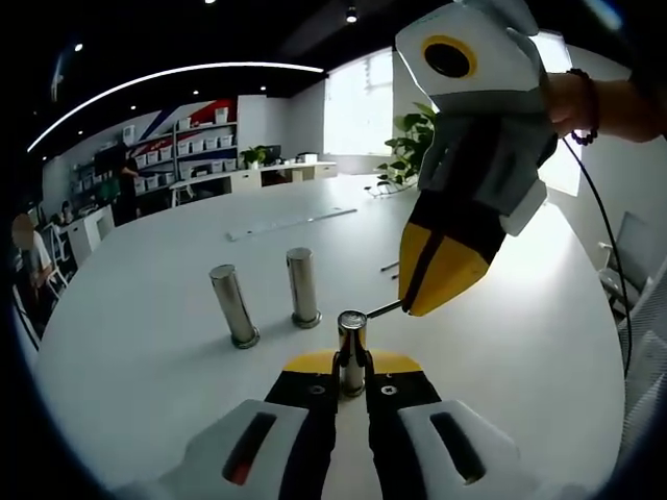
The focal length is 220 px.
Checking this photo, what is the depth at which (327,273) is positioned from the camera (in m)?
0.26

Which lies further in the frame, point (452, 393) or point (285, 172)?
point (285, 172)

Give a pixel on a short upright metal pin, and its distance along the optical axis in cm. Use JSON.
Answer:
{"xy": [351, 344], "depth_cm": 10.4}

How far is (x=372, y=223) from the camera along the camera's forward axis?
1.419 feet

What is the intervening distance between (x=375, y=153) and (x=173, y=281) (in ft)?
11.88

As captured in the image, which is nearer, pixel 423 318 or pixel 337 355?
pixel 337 355

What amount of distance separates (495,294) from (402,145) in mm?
621

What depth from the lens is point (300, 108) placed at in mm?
4589

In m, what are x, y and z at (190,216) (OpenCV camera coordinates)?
(-0.465, -0.111, 0.528)

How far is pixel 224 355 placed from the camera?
0.459 feet

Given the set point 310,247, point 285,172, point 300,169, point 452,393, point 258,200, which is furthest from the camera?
point 285,172

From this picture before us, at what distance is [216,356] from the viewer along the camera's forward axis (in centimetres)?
13.8

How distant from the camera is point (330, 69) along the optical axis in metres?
3.46

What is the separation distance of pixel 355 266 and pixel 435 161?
17.7 centimetres

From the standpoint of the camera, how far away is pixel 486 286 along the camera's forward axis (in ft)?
0.75

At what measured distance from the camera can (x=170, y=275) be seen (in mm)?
238

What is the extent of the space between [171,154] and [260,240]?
526.4 centimetres

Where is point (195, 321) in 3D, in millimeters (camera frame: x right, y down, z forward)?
(-146, 66, 170)
